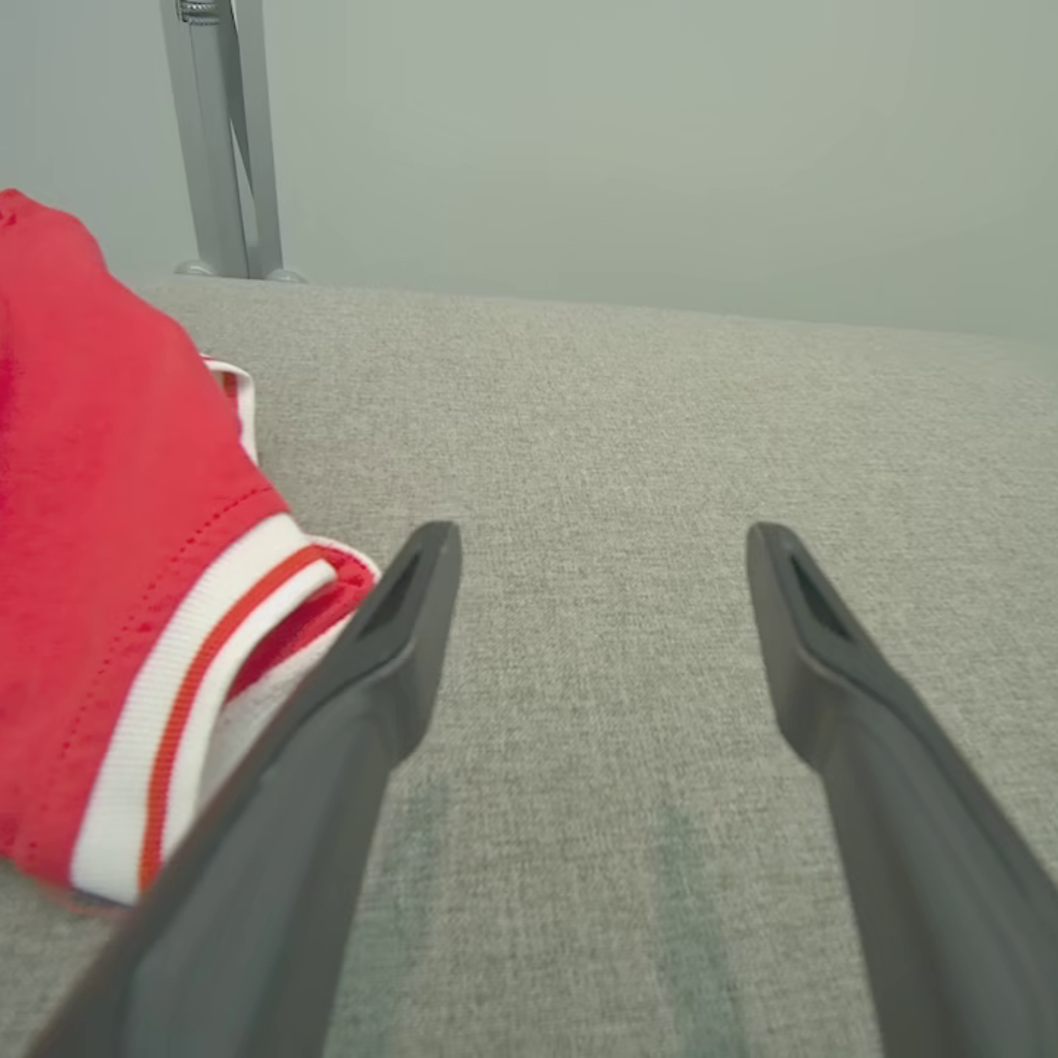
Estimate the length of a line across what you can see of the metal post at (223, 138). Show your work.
Physical size ≈ 6.1 cm
Endpoints: (181, 142), (269, 134)
Apparent size = √((269 - 181)² + (142 - 134)²) = 88 px
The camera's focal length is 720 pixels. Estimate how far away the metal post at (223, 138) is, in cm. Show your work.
Depth = focal length × physical size / apparent size = 720 × 6.1 / 88 = 49.9 cm
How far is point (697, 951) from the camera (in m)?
0.12
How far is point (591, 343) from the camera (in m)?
0.29
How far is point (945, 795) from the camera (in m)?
0.06
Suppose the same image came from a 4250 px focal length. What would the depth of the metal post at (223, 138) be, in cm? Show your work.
Depth = focal length × physical size / apparent size = 4250 × 6.1 / 88 = 294.6 cm
